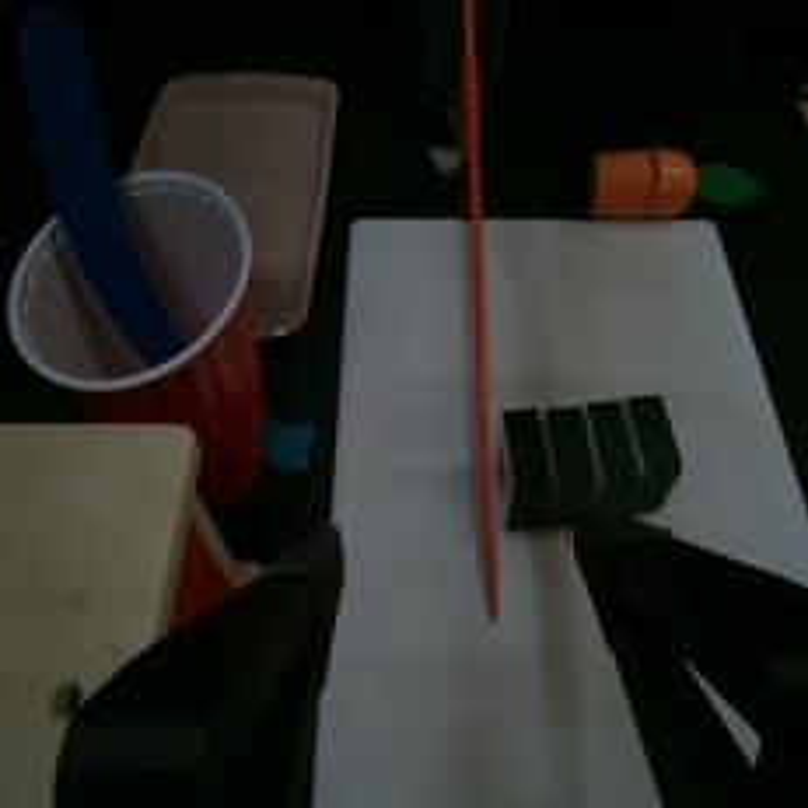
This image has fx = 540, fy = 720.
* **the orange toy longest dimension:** 3.2 inches
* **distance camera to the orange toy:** 15.7 inches
